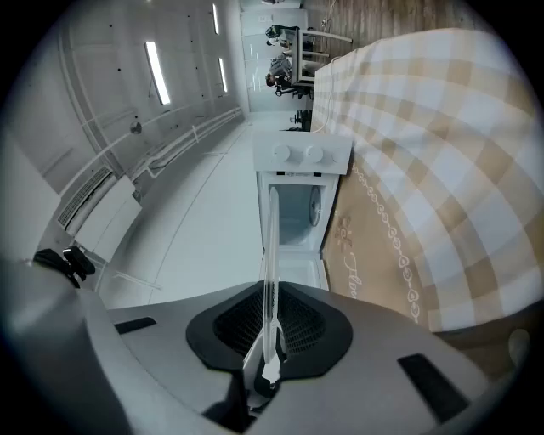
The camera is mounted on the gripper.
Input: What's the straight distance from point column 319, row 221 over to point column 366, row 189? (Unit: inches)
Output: 9.1 inches
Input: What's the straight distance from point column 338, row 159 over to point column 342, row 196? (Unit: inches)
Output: 4.6 inches
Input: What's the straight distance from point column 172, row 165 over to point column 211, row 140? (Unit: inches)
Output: 53.4 inches
